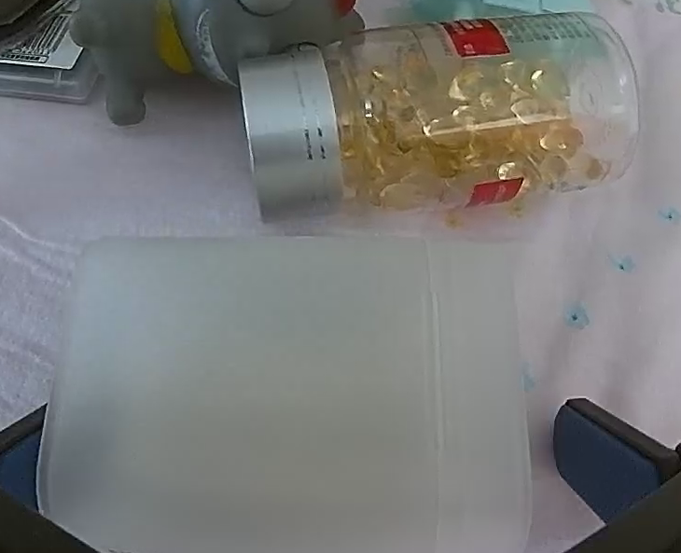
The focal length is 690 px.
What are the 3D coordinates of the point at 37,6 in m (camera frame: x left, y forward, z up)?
(0.092, 0.186, 0.081)

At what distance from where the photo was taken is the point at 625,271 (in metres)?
0.173

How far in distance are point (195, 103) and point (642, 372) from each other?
14.3 cm

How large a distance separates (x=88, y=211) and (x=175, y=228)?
2.6cm

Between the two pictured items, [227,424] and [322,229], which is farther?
[322,229]

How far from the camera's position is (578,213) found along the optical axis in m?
0.181

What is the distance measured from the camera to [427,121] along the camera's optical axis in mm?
147

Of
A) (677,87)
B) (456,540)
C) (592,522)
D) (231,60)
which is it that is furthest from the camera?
(677,87)

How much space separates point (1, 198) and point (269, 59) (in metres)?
0.087

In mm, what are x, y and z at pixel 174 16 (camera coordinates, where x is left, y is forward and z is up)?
(42, 165, 66)

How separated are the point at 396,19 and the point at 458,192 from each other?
0.084 meters

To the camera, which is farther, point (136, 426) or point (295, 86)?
point (295, 86)

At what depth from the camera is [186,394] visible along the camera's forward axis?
4.61 inches

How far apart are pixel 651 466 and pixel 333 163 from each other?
8.9 centimetres

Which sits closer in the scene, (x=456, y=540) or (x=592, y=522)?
(x=456, y=540)

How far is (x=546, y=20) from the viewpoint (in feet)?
0.504

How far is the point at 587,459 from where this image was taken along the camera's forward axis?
11.9cm

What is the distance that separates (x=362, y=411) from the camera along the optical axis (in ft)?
0.385

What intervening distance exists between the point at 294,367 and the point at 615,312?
0.091m

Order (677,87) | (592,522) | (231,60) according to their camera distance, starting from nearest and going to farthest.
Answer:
1. (592,522)
2. (231,60)
3. (677,87)

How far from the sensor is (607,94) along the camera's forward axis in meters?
0.148

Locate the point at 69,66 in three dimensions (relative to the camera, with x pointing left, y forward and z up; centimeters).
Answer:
(8.0, 18.8, 6.1)

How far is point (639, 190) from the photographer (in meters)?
0.185
